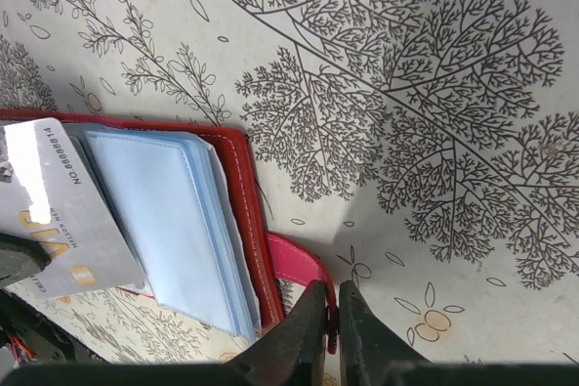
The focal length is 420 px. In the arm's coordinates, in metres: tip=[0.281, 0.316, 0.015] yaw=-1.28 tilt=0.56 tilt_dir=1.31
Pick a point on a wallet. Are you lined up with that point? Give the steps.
Wallet: pixel (277, 258)
Going straight down, the gripper lands at: (346, 271)
Offset right in the picture: about -0.028 m
Offset up in the picture: about -0.001 m
Picture right, in the arm's axes = (cos(yaw), sin(yaw)) = (cos(-1.28), sin(-1.28)) = (0.287, -0.958)
Picture up, in the arm's axes = (-sin(yaw), cos(yaw)) = (0.958, 0.287)
Move = offset right * picture right + offset up * picture up = -0.028 * (0.287, -0.958) + (-0.001) * (0.958, 0.287) = (-0.009, 0.027) m
Goal = tip + move = (0.281, 0.316) + (-0.009, 0.027) = (0.272, 0.343) m
Length of the move = sqrt((-0.009)^2 + 0.027^2) = 0.028 m
Lined up (within 0.02 m)? 0.028 >= 0.02, so no
